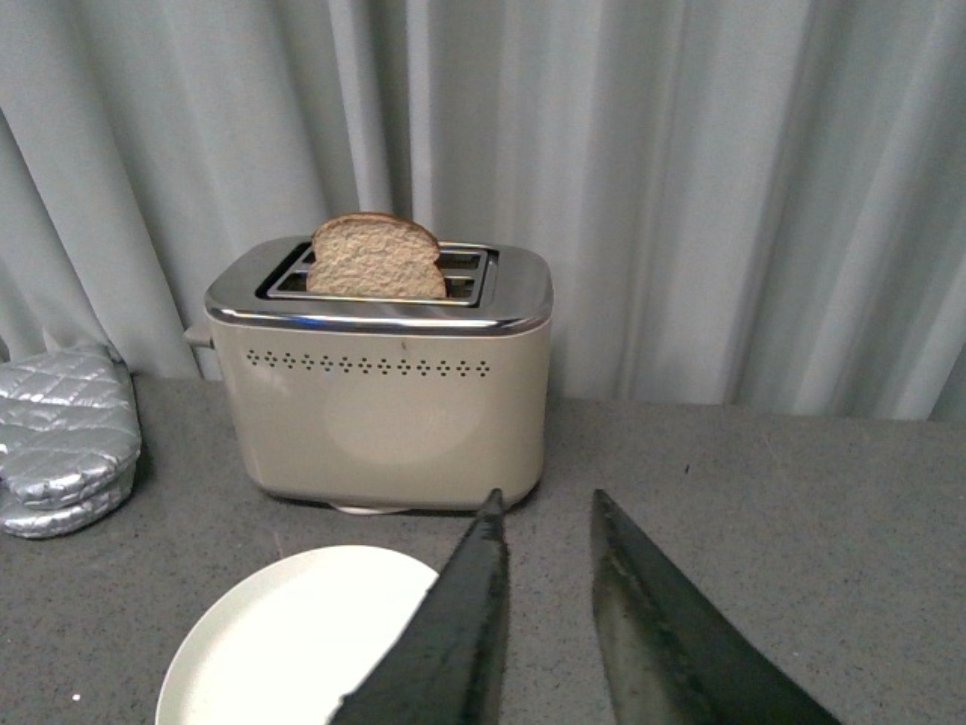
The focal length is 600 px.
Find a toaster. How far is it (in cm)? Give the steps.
Position in the image: (379, 384)
Edge pixels: (221, 369), (546, 383)
Span in the image = √((546 − 221)² + (383 − 369)²) = 325 px
Actual span ≈ 23.6 cm
Depth = focal length × actual span / span in the image = 600 × 23.6 / 325 = 43.6 cm
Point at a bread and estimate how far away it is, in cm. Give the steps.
Position in the image: (376, 256)
Edge pixels: (313, 251), (438, 259)
Span in the image = √((438 − 313)² + (259 − 251)²) = 125 px
Actual span ≈ 9.1 cm
Depth = focal length × actual span / span in the image = 600 × 9.1 / 125 = 43.7 cm
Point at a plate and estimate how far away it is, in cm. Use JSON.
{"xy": [286, 636], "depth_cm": 39.4}
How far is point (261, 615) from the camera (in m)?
0.407
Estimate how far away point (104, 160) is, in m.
0.557
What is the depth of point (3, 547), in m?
0.461
